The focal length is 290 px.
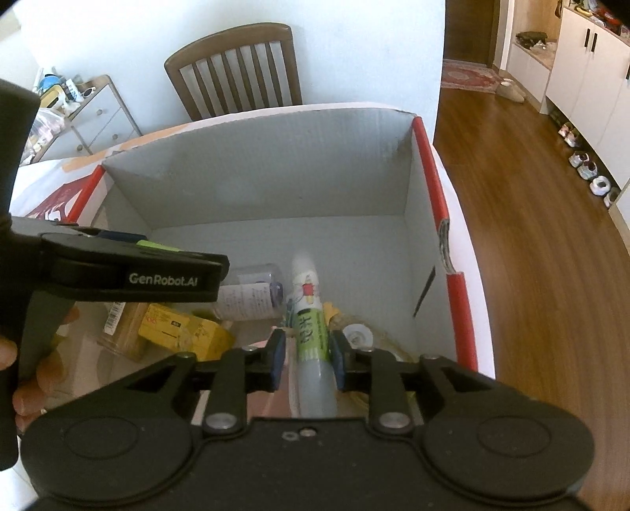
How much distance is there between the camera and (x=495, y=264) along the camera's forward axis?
101.3 centimetres

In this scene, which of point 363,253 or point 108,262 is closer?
point 108,262

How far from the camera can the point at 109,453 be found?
0.038 metres

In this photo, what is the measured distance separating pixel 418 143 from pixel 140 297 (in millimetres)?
173

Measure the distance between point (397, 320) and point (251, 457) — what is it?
0.595ft

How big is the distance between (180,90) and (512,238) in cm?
146.3

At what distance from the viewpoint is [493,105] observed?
156.7 cm

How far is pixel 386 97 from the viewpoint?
0.961 metres

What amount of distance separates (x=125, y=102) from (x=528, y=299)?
184.9cm

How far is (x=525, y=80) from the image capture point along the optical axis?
4.928 feet

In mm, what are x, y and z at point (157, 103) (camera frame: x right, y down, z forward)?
(-629, -682, 953)

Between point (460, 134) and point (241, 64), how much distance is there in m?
1.269

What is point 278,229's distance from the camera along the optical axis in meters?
0.269

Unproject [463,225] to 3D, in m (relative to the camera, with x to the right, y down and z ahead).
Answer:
(0.140, -0.039, 0.239)

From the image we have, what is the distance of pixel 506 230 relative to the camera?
42.51 inches

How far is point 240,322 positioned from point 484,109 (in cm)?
216.1

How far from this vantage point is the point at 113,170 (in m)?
0.221

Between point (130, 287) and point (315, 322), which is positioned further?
point (315, 322)

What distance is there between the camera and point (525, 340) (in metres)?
0.843

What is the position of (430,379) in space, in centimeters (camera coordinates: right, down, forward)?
(3.4, 3.2, 7.4)

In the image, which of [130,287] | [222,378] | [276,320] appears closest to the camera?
[222,378]

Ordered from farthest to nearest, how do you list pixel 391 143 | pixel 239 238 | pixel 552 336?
1. pixel 552 336
2. pixel 239 238
3. pixel 391 143

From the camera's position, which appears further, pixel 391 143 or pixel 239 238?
pixel 239 238
